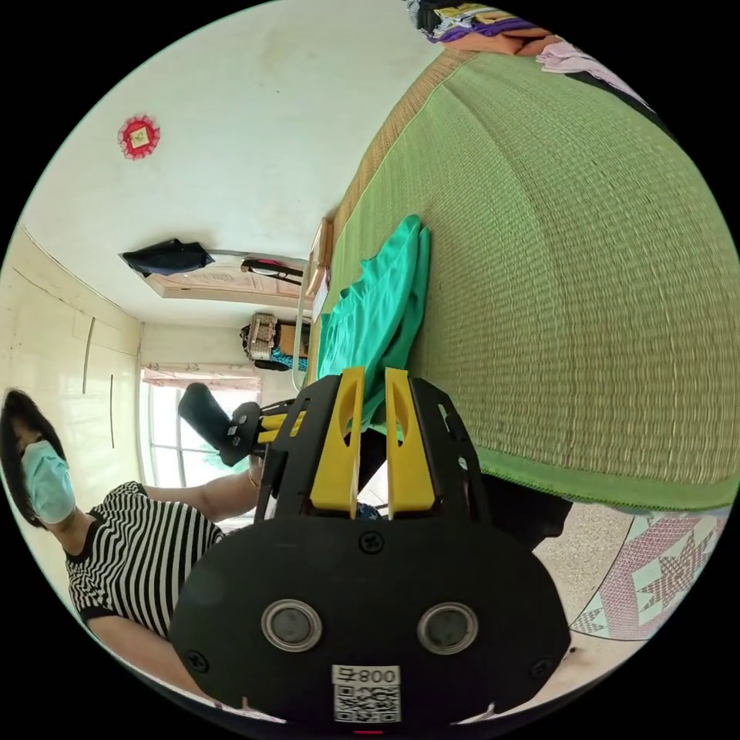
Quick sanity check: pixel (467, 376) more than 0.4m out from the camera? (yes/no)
no
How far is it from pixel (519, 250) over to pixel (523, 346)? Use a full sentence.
The distance from pixel (519, 250) to pixel (523, 346) is 0.100m.
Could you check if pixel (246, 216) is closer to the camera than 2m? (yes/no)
yes
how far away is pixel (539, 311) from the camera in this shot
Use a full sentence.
The distance from the camera to pixel (539, 311) is 0.149m.
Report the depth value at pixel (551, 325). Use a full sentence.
Seen from the camera, pixel (551, 325) lies at a depth of 0.138m.
